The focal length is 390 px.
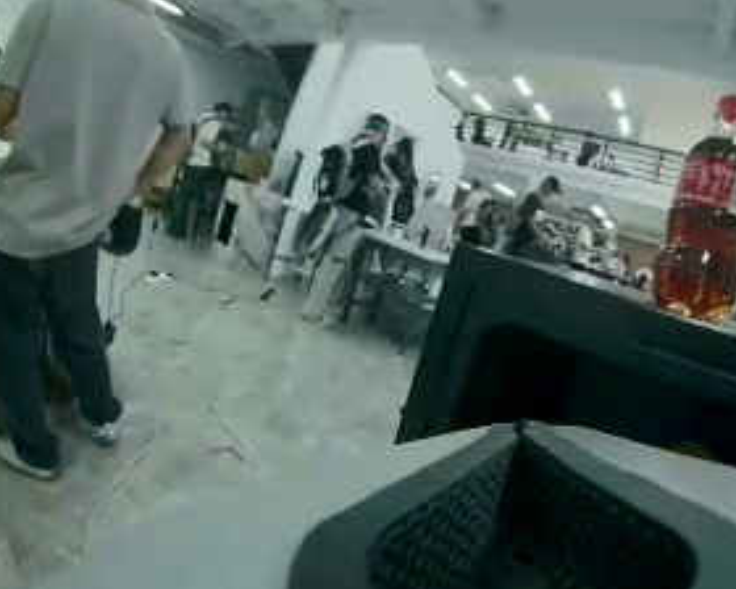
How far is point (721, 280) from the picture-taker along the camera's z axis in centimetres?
18.5

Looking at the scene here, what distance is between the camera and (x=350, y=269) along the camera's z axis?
124.12 inches

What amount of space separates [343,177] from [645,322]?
284.4 cm

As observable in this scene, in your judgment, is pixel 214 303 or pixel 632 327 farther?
pixel 214 303

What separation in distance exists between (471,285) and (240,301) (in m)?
3.014

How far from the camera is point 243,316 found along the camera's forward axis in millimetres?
2830

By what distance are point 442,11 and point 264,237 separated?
2.733 m

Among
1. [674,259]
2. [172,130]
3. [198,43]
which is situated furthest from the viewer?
[198,43]

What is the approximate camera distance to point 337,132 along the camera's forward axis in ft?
12.762

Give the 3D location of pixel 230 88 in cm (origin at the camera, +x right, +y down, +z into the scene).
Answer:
(-189.7, -253.5, 485.1)

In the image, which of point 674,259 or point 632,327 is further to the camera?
point 674,259

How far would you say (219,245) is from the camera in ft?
13.529

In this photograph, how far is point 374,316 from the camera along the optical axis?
3.515 meters

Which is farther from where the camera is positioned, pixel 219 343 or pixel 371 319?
pixel 371 319

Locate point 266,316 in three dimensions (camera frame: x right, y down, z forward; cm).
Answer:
(-71.3, 16.2, 294.6)

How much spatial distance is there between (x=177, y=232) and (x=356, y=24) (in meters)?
2.817

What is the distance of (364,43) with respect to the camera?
363.2 centimetres

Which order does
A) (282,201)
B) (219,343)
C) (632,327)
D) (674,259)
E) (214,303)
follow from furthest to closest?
(282,201) → (214,303) → (219,343) → (674,259) → (632,327)

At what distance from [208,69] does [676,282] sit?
5832mm

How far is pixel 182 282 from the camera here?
10.089ft

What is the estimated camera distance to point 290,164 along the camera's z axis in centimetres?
427.2

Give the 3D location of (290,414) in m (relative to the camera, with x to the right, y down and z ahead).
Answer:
(-0.365, 0.546, 1.905)

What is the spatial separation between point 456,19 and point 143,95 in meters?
3.024
